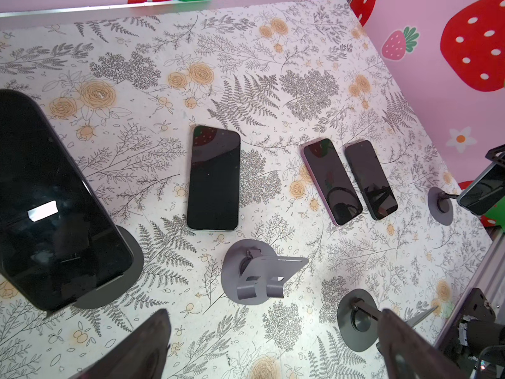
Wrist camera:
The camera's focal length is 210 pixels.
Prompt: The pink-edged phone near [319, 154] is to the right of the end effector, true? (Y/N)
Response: Y

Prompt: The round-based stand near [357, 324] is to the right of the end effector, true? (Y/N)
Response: Y

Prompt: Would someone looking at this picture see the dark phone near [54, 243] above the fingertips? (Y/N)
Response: Y

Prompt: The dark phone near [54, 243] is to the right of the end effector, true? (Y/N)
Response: N

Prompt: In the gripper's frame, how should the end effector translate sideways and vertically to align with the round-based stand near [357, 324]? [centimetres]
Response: right 12.4 cm / down 22.6 cm

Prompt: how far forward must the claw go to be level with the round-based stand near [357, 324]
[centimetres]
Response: 14.7 cm

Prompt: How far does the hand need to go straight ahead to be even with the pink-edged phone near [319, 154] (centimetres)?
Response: 29.8 cm

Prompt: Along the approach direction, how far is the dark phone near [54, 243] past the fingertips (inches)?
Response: 2.5 in

